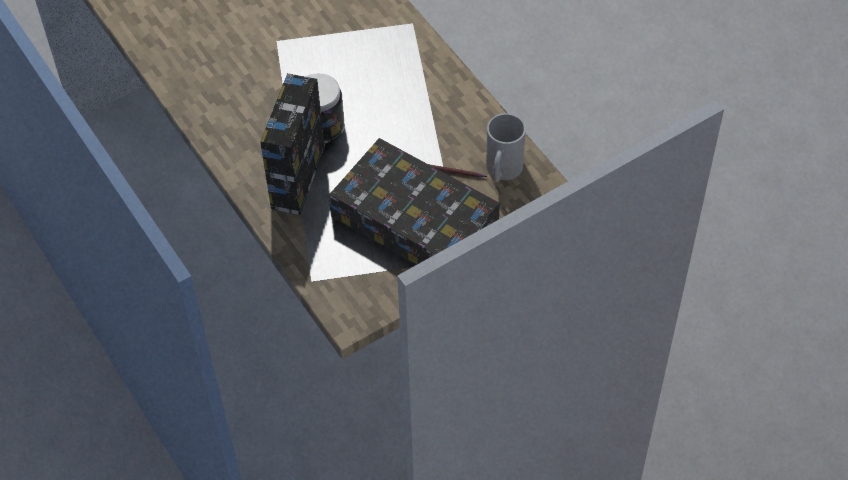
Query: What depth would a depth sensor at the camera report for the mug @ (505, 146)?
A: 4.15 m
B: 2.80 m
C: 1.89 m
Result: B
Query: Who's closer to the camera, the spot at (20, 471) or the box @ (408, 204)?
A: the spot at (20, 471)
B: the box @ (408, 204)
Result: B
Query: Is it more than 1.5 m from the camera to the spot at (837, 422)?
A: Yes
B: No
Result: A
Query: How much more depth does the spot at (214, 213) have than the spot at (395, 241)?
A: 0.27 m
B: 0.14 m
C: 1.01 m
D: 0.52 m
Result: C
